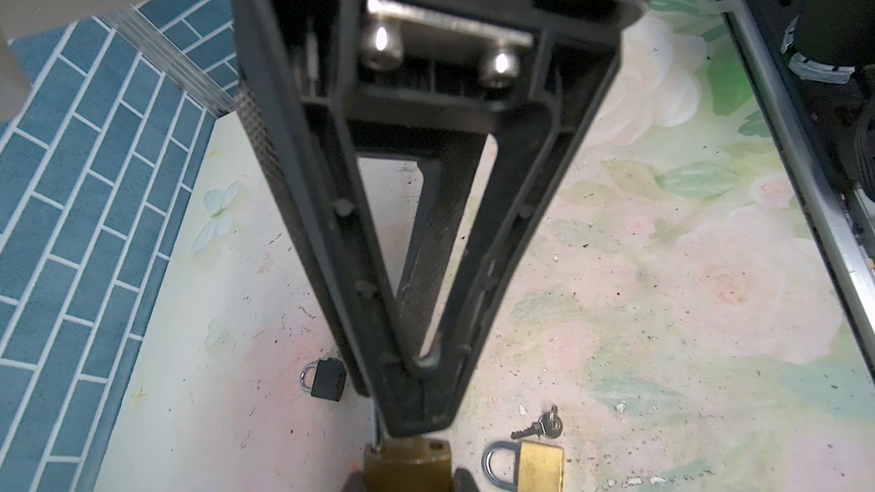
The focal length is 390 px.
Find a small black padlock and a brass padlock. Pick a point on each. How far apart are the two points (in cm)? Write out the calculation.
Small black padlock: at (327, 388), depth ≈ 35.6 cm
Brass padlock: at (539, 460), depth ≈ 25.6 cm
Offset in the image plane ≈ 16.0 cm
Depth offset = 35.6 − 25.6 = 10.0 cm
Total distance = √(offset in the image plane² + depth offset²) = √(16.0² + 10.0²) = 18.9 cm
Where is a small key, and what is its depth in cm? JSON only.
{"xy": [546, 426], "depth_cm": 26.9}
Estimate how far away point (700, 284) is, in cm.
25.8
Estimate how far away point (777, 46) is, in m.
0.285
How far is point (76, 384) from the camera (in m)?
0.501
